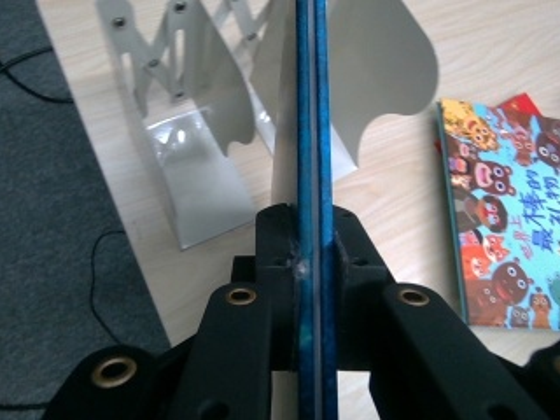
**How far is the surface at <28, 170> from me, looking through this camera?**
Roughly 94.9 centimetres from the viewpoint.

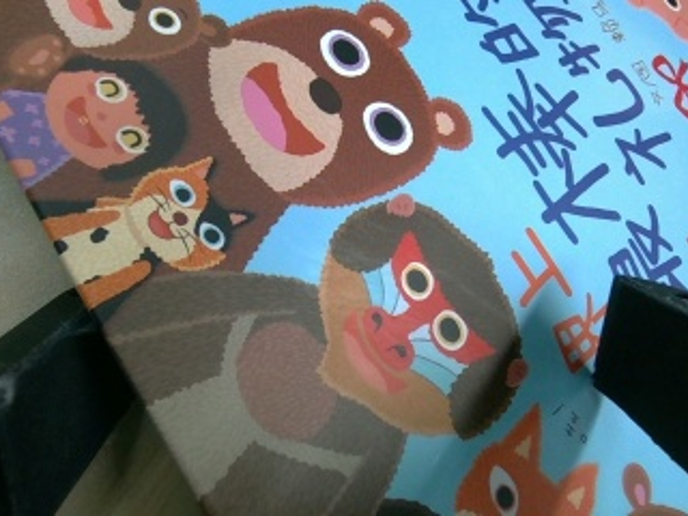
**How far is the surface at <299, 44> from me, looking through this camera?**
Roughly 8.9 centimetres from the viewpoint.

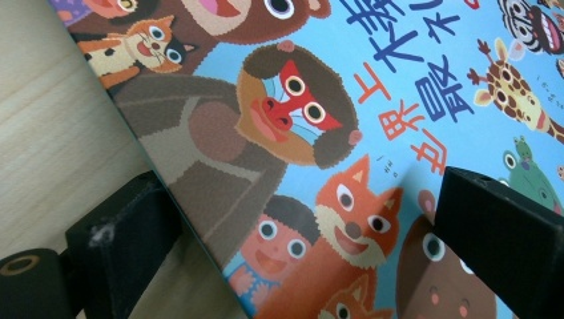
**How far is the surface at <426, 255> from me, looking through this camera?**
Roughly 9.1 centimetres from the viewpoint.

